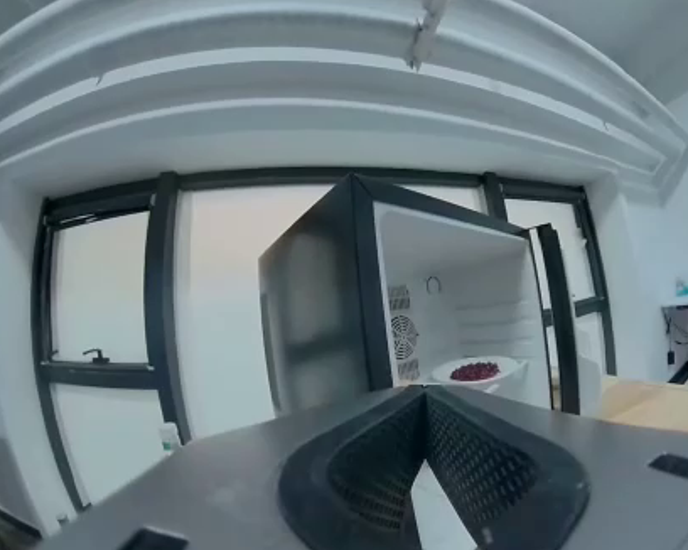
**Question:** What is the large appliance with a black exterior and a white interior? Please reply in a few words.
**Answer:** A small refrigerator

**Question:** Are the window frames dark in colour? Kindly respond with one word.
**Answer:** Yes

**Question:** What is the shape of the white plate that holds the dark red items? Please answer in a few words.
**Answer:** Round

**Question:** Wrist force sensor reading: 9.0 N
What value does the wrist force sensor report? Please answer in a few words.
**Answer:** 9.0 N

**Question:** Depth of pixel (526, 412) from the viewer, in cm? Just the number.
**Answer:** 6.9

